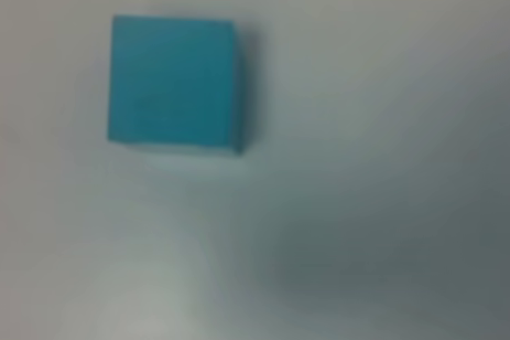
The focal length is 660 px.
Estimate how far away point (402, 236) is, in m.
0.237
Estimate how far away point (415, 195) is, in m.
0.238
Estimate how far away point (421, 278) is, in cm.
23.7
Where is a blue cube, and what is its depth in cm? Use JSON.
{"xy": [176, 83], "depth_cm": 21.3}
